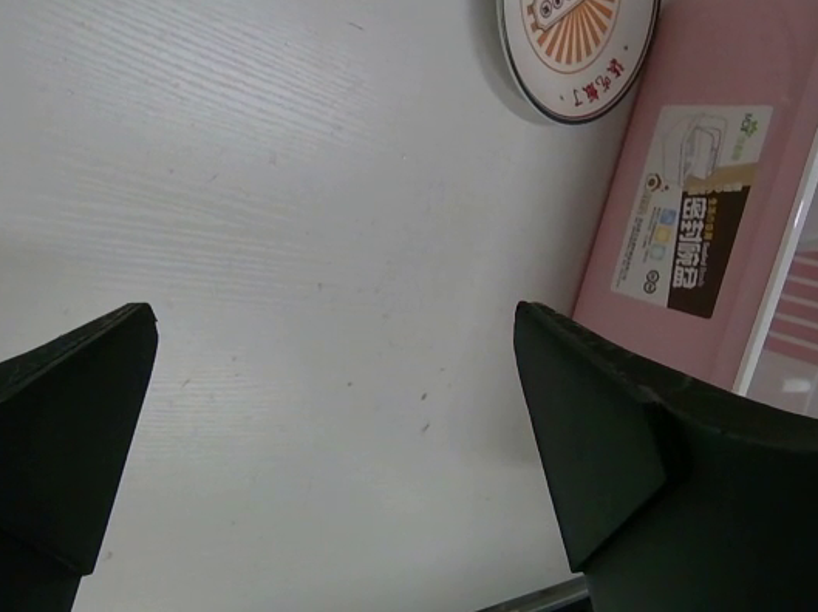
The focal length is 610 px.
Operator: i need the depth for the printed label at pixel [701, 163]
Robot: 43.1 centimeters.
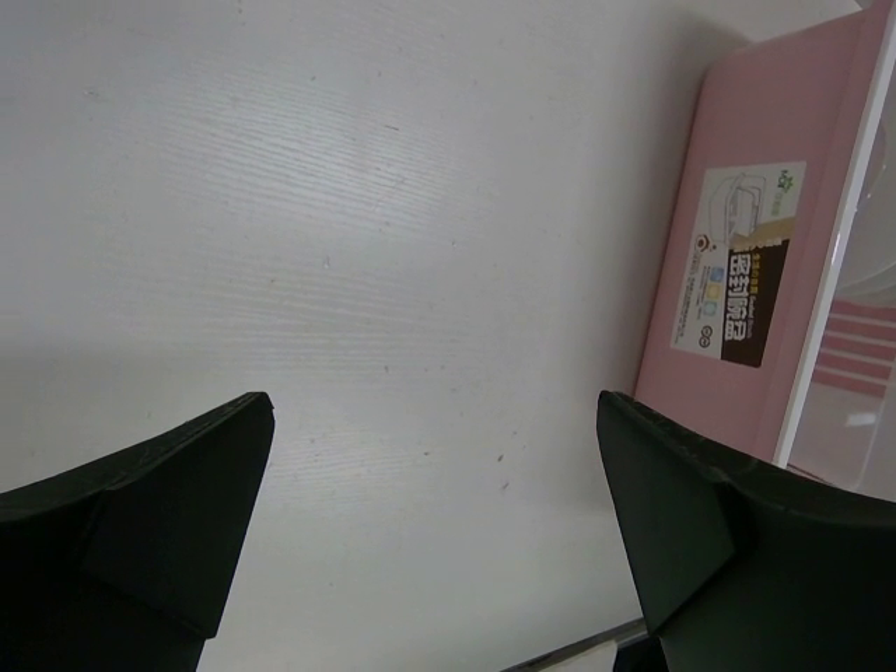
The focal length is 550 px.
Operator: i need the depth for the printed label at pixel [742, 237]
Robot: 41.3 centimeters.
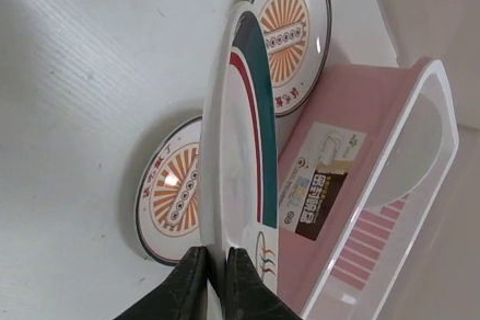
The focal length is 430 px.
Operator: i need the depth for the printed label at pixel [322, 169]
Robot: 54.9 centimeters.
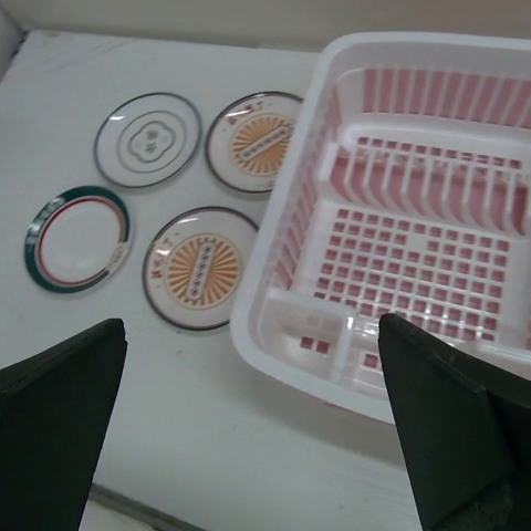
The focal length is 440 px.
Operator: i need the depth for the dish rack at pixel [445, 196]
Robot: 51.8 centimeters.
